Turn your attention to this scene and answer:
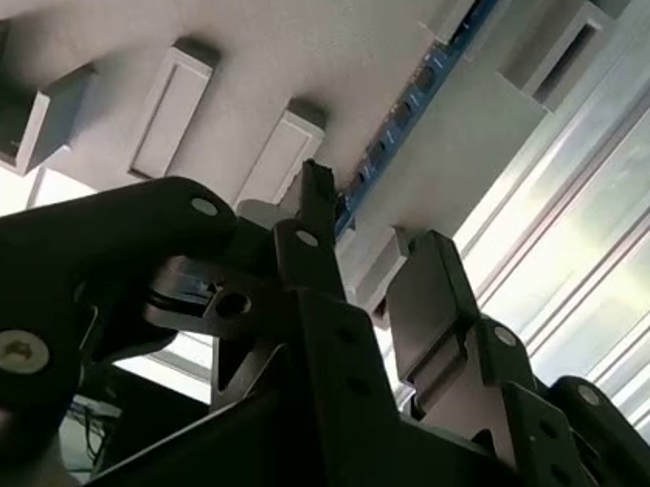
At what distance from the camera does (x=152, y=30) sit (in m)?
0.230

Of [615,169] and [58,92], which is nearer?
[58,92]

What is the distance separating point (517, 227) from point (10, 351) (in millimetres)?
237

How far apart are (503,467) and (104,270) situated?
66 millimetres

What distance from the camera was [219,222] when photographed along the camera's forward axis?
112 millimetres

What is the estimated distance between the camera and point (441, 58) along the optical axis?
0.216 metres

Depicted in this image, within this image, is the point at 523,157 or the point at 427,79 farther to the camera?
the point at 523,157

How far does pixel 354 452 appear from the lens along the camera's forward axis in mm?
72

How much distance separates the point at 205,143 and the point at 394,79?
7.9 centimetres

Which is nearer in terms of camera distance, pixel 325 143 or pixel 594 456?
pixel 594 456

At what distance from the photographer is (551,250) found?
10.91 inches

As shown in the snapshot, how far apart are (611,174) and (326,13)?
0.136 meters

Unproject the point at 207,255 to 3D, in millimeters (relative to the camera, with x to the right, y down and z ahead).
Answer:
(-21, 2, 108)

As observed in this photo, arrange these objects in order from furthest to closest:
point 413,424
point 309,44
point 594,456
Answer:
point 309,44, point 594,456, point 413,424

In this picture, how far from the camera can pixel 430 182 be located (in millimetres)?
256

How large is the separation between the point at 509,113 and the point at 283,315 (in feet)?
0.574

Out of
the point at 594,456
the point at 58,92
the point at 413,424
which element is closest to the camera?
the point at 413,424

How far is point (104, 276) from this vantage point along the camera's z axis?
0.093 m

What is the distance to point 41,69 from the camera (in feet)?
0.781

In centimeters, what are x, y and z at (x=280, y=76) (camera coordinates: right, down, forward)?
(-1.7, -6.3, 23.7)

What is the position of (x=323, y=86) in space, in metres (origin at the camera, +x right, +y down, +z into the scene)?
(-0.001, -0.060, 0.238)

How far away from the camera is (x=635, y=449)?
110 mm

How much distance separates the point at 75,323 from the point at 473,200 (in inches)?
8.19
